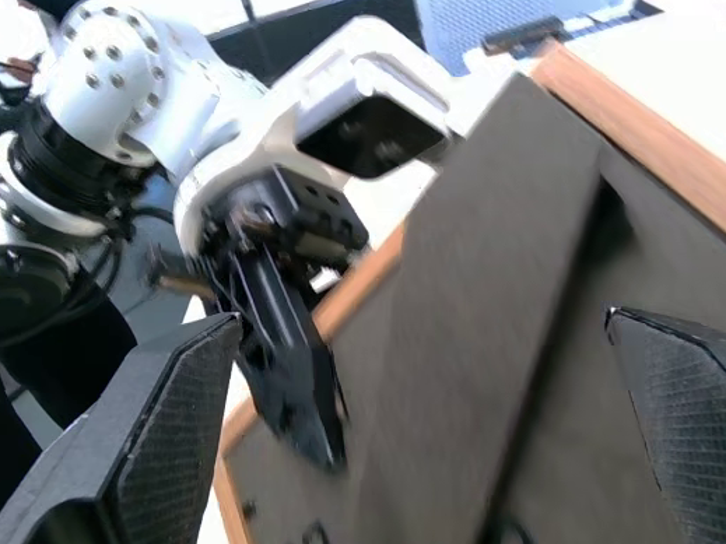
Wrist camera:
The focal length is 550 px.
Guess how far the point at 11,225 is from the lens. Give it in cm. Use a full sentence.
The point at 11,225 sits 28.6cm from the camera.
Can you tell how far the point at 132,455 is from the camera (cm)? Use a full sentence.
In this image, the depth of the point at 132,455 is roughly 6.2cm.
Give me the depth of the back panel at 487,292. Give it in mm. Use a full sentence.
Along the camera's viewing axis, the back panel at 487,292 is 134mm out.
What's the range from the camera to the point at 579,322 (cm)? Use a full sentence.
The range from the camera to the point at 579,322 is 12.9cm.
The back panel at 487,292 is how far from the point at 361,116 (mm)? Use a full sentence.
A string stretched from the point at 361,116 to the back panel at 487,292 would measure 80mm.
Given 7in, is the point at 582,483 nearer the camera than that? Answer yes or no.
yes
